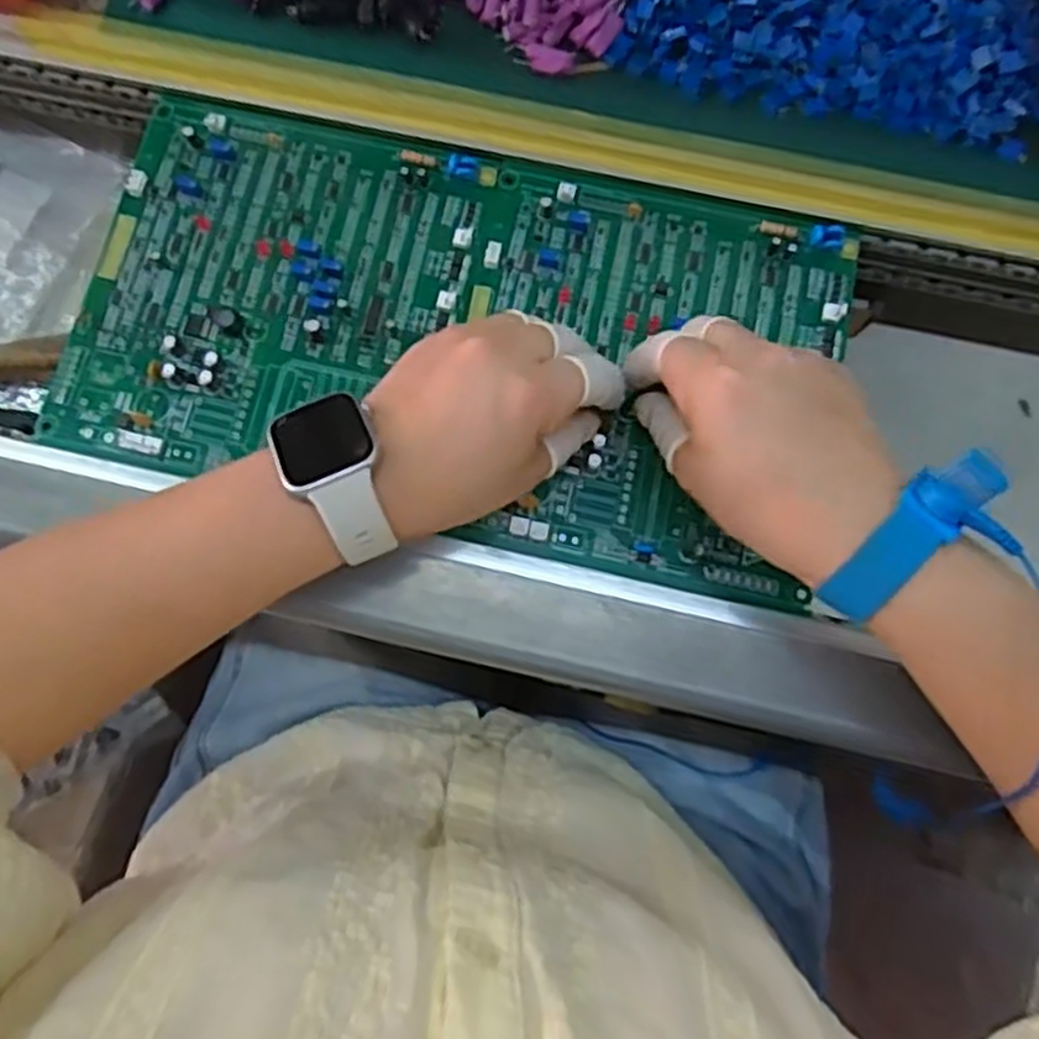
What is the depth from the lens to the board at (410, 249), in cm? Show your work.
Edge pixels: (118, 202), (841, 358)
Actual size across the view ≈ 34.9 cm
Size in pixels = √((841 - 118)² + (358 - 202)²) = 740 px
Focal length ≈ 890 px
Depth = focal length · actual size / size in pixels = 890 · 34.9 / 740 = 42.0 cm
